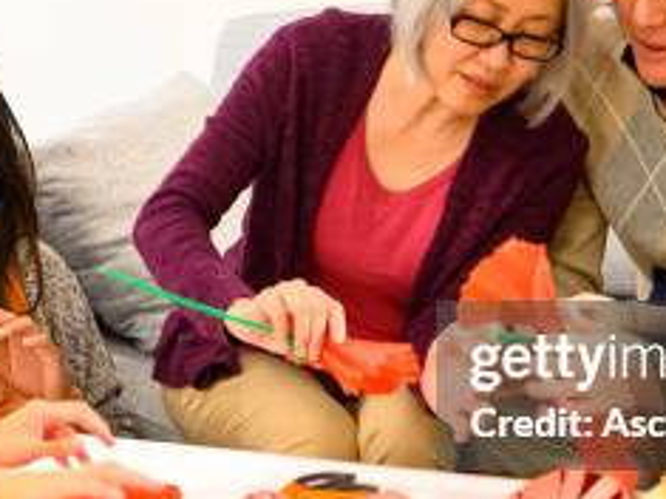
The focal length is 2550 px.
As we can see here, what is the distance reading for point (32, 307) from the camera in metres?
2.95

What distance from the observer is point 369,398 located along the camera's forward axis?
2.83m

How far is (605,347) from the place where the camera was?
2564mm

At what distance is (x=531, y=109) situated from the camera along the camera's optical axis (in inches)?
109

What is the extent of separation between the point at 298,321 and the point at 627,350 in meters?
0.36

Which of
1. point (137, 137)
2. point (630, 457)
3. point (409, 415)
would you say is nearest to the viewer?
point (630, 457)

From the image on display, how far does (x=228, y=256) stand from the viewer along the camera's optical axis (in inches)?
120

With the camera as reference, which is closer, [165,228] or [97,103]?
[165,228]

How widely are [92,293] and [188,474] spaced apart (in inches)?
44.9

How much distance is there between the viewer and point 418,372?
2646 mm

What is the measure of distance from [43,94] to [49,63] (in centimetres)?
5

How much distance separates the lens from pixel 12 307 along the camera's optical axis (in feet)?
9.62

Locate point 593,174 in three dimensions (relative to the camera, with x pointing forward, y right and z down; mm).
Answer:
(2849, 291, -84)

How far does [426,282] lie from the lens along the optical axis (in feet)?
9.26

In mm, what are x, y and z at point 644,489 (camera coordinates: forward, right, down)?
(2405, 292, 224)

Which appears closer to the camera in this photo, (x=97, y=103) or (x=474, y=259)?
(x=474, y=259)

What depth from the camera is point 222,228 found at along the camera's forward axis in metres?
3.54

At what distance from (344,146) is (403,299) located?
0.62 ft

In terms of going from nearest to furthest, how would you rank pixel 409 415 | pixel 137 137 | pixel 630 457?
1. pixel 630 457
2. pixel 409 415
3. pixel 137 137

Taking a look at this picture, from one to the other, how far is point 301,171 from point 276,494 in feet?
2.27

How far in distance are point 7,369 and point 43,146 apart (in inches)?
35.3

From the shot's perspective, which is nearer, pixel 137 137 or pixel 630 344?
pixel 630 344

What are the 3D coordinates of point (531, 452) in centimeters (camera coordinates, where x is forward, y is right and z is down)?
(286, 22, 23)
